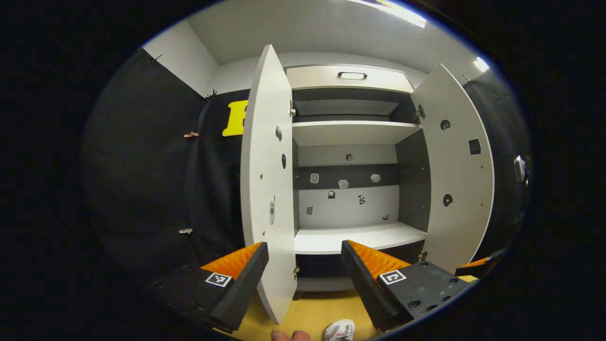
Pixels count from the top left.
the spot at pixel (241, 71) z distance from camera = 105 centimeters.
lens-to-spot at pixel (332, 171) distance = 68 centimeters.
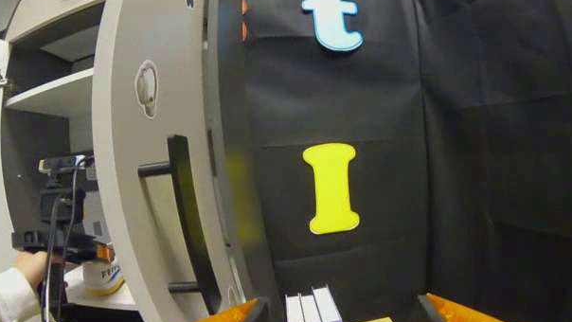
the spot at pixel (148, 72) z distance from camera = 21 centimeters.
lens-to-spot at pixel (117, 290) distance = 47 centimeters.
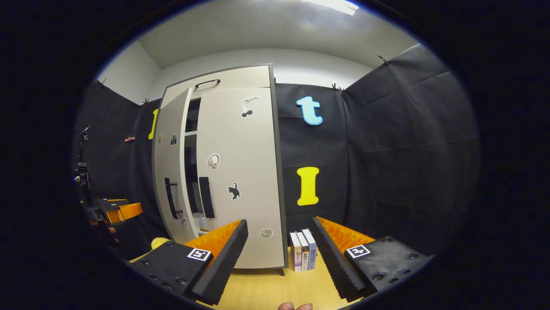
the spot at pixel (380, 190) z distance from camera = 68 centimeters.
lens-to-spot at pixel (353, 159) distance = 97 centimeters.
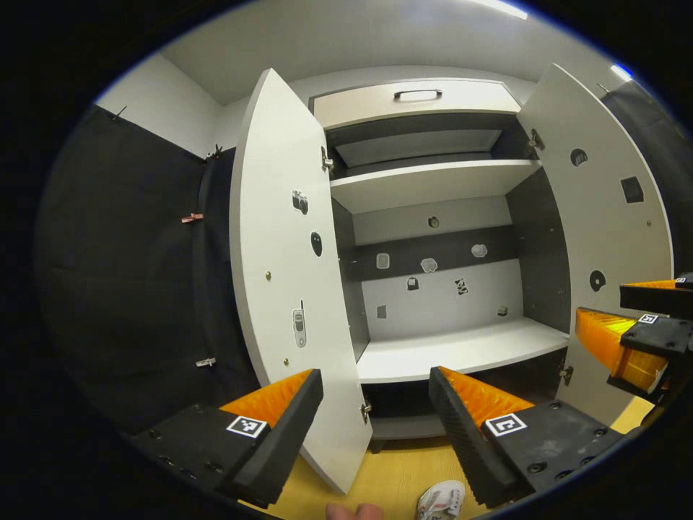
the spot at pixel (463, 153) z distance from camera = 61 centimeters.
lens-to-spot at pixel (304, 200) distance = 32 centimeters.
